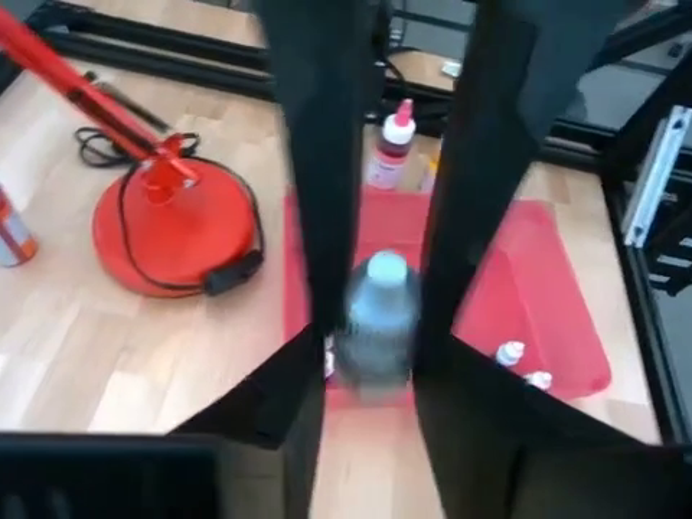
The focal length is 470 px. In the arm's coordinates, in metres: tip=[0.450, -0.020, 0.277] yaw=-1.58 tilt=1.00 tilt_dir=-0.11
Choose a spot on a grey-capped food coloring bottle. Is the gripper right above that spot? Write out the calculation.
Grey-capped food coloring bottle: pixel (375, 320)
Where the gripper would land: (361, 345)
Error right in the image ≈ -0.004 m
Error up in the image ≈ -0.008 m (as if seen from straight overhead; perspective puts the point's pixel above the landing spot)
Image right, in the arm's axes = (cos(yaw), sin(yaw)) = (cos(-1.58), sin(-1.58)) = (-0.009, -1.000)
Image up, in the arm's axes = (-sin(yaw), cos(yaw)) = (1.000, -0.009)
Move = error right * image right + error up * image up = -0.004 * (-0.009, -1.000) + (-0.008) * (1.000, -0.009) = (-0.008, 0.004) m
New position = tip + move = (0.450, -0.020) + (-0.008, 0.004) = (0.442, -0.016) m
Length of the move = sqrt((-0.008)^2 + 0.004^2) = 0.009 m
Lined up (within 0.02 m)? 0.009 < 0.02, so yes
